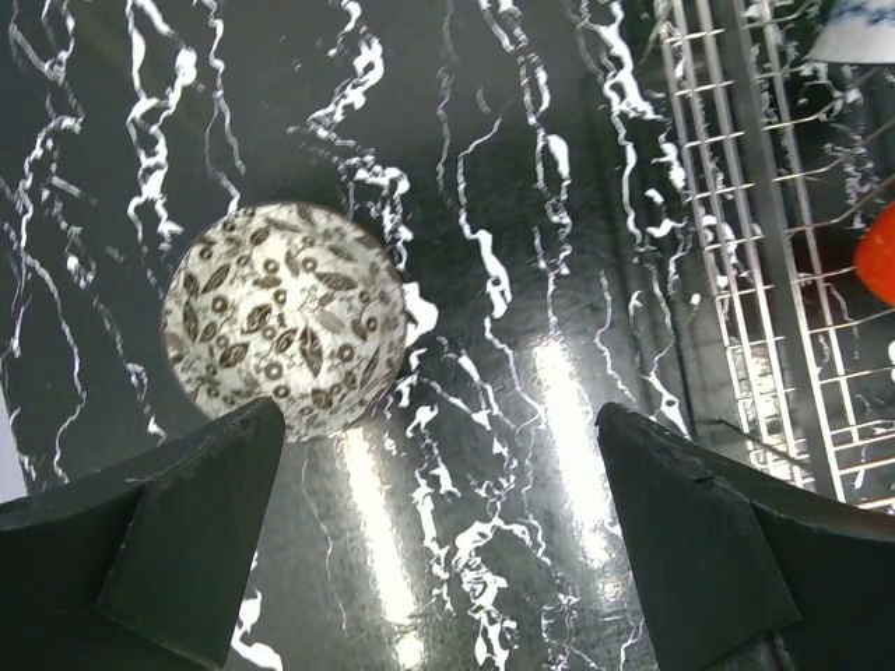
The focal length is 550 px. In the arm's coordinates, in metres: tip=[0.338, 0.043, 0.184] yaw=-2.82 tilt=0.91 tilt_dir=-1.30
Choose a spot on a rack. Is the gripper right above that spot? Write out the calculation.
Rack: at (785, 136)
Going straight down, the gripper lands at: (427, 384)
Gap right in the picture ~ 0.222 m
Gap up in the picture ~ 0.157 m
Picture right, in the arm's axes = (cos(yaw), sin(yaw)) = (cos(-2.82), sin(-2.82)) = (-0.949, -0.316)
Picture up, in the arm's axes = (-sin(yaw), cos(yaw)) = (0.316, -0.949)
Move = gap right * picture right + gap up * picture up = 0.222 * (-0.949, -0.316) + 0.157 * (0.316, -0.949) = (-0.161, -0.219) m
Goal = tip + move = (0.338, 0.043) + (-0.161, -0.219) = (0.177, -0.176) m
Distance to move = sqrt((-0.161)**2 + (-0.219)**2) = 0.272 m
Lined up (within 0.02 m)? 0.272 >= 0.02, so no
